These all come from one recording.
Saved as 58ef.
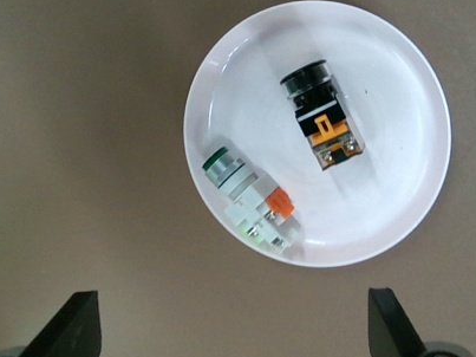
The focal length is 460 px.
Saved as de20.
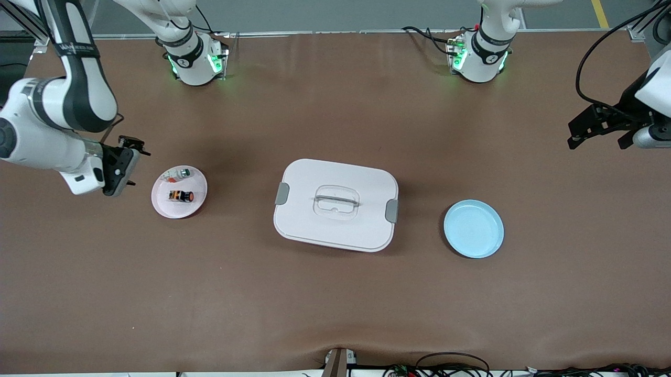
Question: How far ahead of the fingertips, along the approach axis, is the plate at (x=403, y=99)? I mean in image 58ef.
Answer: Roughly 14.9 cm

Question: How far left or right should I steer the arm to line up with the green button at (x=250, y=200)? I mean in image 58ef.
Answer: 0.3 cm right

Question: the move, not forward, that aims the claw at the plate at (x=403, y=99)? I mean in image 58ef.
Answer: 10.6 cm right, 6.3 cm up

